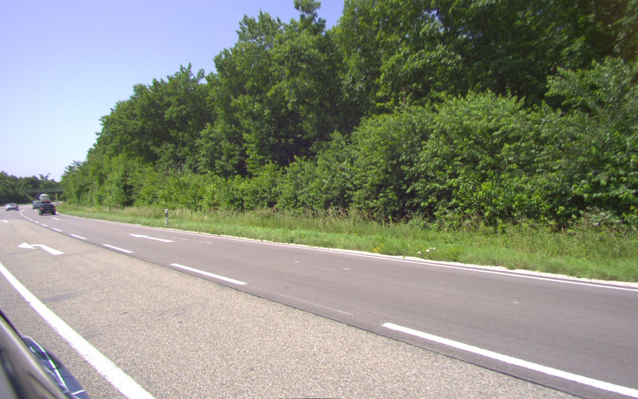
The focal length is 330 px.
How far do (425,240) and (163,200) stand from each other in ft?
94.1

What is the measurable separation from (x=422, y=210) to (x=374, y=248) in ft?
14.8

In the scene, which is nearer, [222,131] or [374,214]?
[374,214]

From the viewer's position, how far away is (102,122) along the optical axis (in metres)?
57.9

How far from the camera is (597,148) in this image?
9.14 meters

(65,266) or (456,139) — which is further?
(456,139)

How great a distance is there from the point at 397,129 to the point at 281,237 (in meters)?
6.24

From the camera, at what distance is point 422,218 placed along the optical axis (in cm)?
1287

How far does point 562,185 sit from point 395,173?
556 centimetres

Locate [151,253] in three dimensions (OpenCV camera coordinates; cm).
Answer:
(-500, 166, 1017)

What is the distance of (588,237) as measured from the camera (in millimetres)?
9039

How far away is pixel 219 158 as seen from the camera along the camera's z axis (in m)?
42.2

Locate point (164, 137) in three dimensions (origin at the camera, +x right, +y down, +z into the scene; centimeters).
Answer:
(-2353, -932, 5222)

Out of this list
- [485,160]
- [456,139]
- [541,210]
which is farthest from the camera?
[456,139]

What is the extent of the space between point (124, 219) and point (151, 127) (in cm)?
2932

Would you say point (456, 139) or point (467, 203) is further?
point (456, 139)

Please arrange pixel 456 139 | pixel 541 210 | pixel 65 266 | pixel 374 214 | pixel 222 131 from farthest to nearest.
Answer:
1. pixel 222 131
2. pixel 374 214
3. pixel 456 139
4. pixel 541 210
5. pixel 65 266

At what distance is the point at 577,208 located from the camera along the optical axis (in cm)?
953

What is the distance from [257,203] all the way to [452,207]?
39.2 ft

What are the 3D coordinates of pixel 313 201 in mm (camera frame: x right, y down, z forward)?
(-8, 152, 17142)

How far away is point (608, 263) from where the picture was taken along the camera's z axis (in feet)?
21.5

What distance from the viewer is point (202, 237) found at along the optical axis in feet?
48.2

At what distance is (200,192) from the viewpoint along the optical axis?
26339 mm
